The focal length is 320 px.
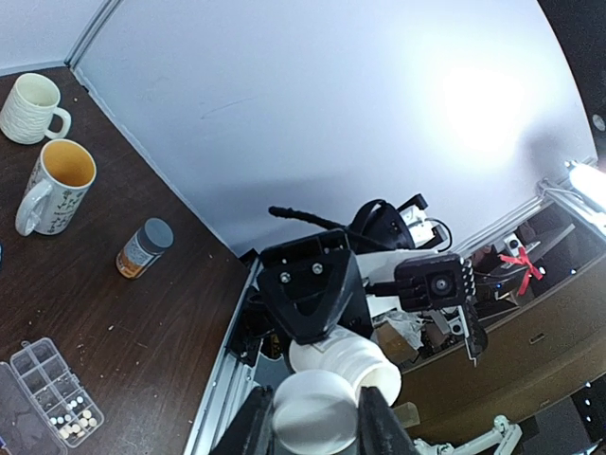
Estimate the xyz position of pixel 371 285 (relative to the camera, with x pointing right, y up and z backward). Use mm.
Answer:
(44, -36, -230)

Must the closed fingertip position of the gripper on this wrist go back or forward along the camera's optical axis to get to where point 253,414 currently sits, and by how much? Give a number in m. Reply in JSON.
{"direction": "back", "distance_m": 0.019}

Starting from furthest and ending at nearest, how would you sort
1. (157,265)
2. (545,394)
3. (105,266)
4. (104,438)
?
(545,394) → (157,265) → (105,266) → (104,438)

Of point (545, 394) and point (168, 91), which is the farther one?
point (545, 394)

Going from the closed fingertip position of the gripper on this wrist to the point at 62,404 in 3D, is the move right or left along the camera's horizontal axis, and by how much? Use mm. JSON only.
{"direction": "left", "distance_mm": 301}

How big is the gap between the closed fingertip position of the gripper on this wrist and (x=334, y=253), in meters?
0.120

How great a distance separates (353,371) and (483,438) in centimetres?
104.9

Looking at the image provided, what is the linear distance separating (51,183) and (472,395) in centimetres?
286.3

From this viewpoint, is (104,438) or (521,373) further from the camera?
(521,373)

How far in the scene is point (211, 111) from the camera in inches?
25.79

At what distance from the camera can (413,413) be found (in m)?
2.328

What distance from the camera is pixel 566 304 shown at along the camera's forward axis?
6.688 feet

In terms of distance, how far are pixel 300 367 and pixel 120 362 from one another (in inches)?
14.60

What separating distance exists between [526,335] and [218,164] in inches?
105.92

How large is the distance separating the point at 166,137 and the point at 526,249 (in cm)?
90.8

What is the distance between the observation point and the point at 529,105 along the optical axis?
58.5 cm

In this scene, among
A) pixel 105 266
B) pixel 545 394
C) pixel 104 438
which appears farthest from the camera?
pixel 545 394

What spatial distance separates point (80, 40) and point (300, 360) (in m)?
0.878

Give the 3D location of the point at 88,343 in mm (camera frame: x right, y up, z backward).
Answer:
(-305, -145, -346)

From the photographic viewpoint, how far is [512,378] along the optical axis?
2021mm

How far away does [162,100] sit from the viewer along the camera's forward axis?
0.644m

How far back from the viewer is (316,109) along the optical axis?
25.37 inches

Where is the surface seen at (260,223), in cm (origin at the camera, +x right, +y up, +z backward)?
(-12.5, 3.3, -77.5)

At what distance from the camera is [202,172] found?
72.2 cm

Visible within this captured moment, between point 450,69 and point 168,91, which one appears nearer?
point 450,69

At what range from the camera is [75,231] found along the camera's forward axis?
0.413 meters

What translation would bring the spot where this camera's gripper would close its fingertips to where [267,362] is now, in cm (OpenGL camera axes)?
(-9.4, -21.0, -53.6)
